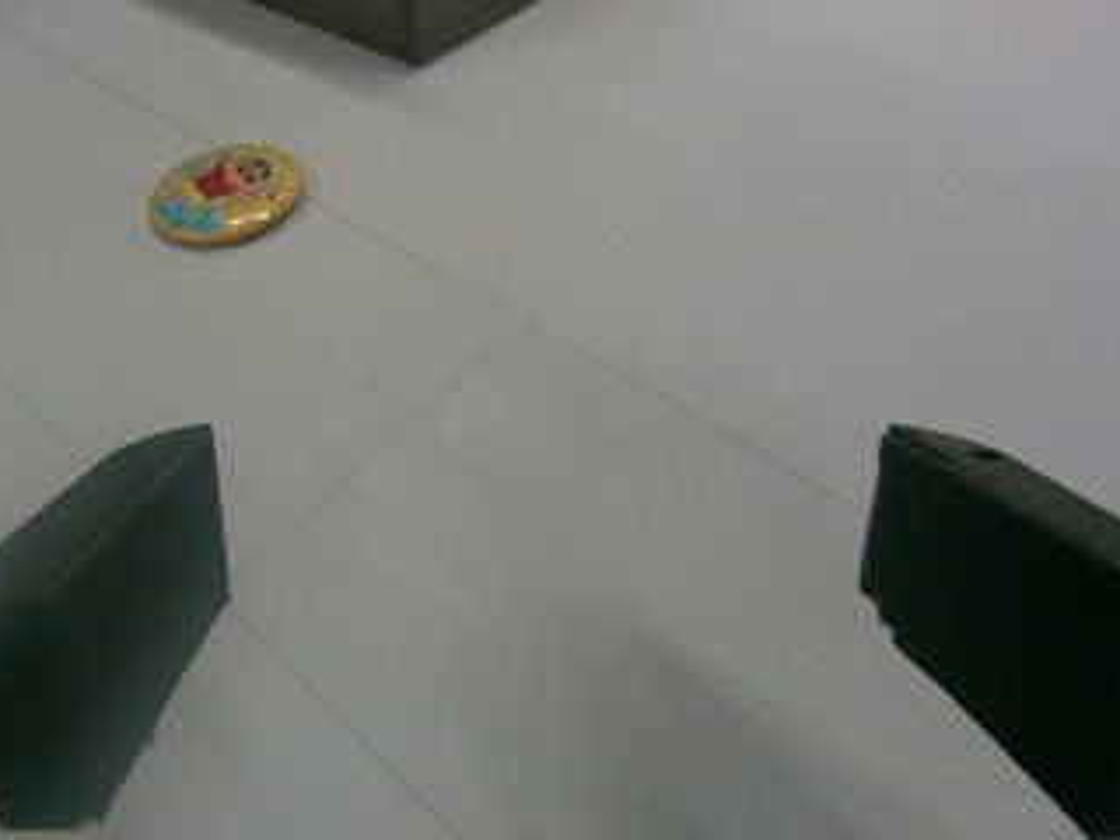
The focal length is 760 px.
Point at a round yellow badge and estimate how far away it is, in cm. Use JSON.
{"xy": [232, 190], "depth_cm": 21.0}
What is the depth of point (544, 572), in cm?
14.4
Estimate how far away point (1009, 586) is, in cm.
7.3
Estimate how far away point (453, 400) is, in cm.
17.0
